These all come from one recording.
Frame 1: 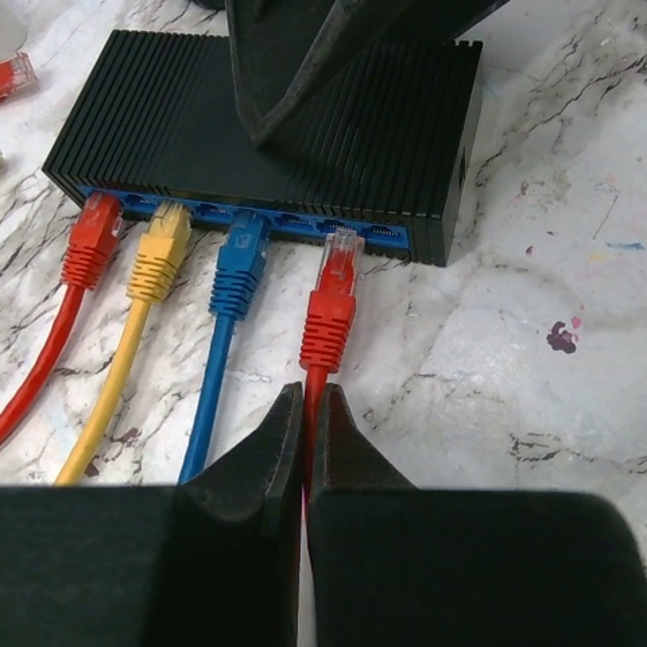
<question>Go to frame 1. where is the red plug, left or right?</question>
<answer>left</answer>
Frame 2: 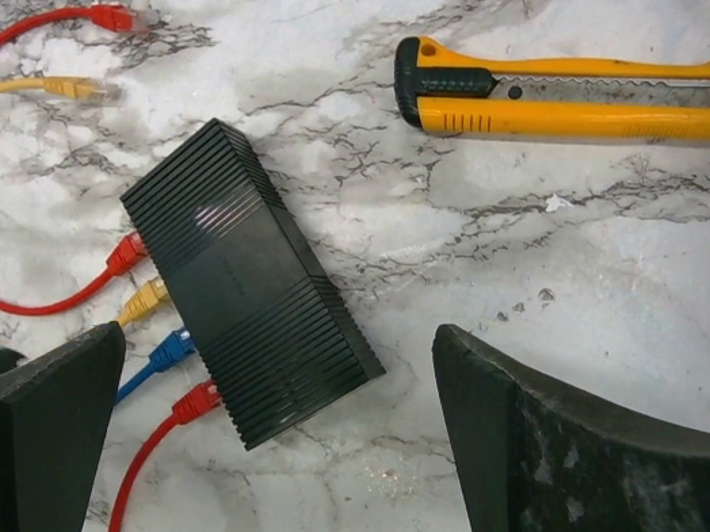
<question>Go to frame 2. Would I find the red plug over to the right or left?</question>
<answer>left</answer>
